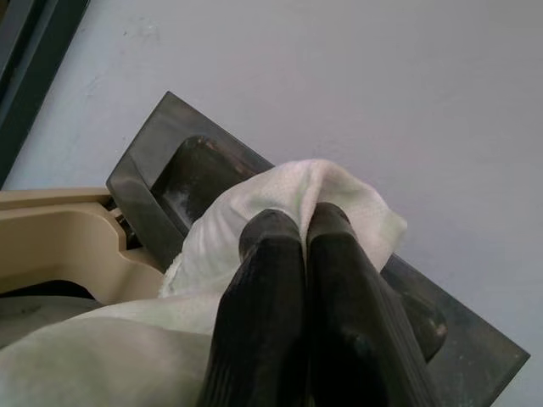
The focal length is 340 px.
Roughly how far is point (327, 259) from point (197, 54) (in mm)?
520

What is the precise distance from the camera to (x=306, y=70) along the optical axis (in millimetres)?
450

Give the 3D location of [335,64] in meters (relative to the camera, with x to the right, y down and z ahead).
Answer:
(0.077, -0.170, 0.430)

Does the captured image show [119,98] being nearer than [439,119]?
No

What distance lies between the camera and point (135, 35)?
1.818 ft

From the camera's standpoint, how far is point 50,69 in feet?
1.95

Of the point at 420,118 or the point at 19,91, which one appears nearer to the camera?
the point at 420,118

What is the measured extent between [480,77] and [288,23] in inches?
9.74

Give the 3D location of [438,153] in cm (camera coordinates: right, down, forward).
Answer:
(18.6, -5.1, 38.7)

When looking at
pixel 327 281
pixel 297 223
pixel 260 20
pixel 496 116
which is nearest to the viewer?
pixel 327 281

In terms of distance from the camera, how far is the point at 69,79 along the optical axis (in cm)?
59.0

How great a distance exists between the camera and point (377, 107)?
411 millimetres

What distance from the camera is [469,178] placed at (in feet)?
1.23

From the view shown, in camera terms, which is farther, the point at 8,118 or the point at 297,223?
the point at 8,118

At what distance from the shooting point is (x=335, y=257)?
0.225 feet

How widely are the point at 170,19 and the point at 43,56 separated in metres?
0.24

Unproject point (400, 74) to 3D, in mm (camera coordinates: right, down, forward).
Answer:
(147, -145, 396)

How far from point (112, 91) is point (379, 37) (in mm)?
426

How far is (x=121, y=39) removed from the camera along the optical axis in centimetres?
55.3

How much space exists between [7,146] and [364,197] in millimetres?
735

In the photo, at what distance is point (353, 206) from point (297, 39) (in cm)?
40.8

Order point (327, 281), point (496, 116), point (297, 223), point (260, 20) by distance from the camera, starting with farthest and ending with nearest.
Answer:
1. point (260, 20)
2. point (496, 116)
3. point (297, 223)
4. point (327, 281)

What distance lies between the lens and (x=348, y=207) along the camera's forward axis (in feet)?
0.36
